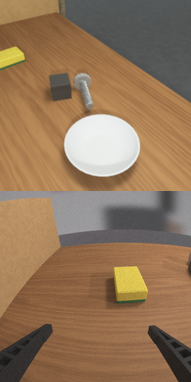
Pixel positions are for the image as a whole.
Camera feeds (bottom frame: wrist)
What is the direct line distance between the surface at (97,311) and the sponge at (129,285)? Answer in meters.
0.077 meters

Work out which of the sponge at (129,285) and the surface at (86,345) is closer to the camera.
the surface at (86,345)

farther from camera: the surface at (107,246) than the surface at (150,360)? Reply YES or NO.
YES

